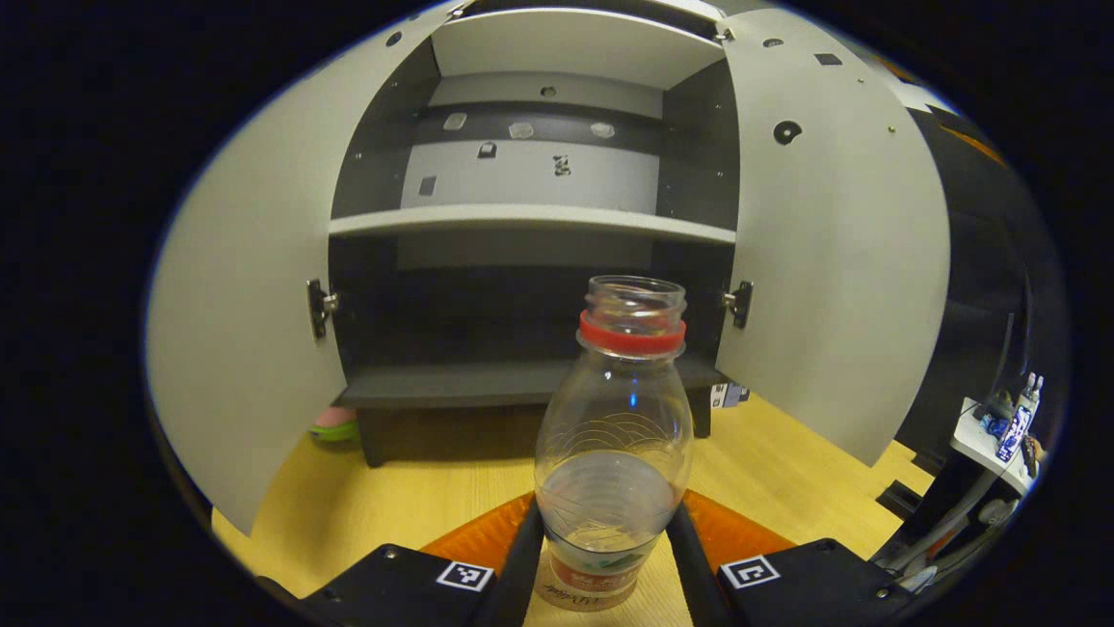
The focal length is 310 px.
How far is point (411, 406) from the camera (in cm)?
25.7
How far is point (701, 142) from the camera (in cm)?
36.9
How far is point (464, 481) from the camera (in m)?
0.30
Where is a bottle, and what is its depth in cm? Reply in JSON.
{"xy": [612, 456], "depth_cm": 8.8}
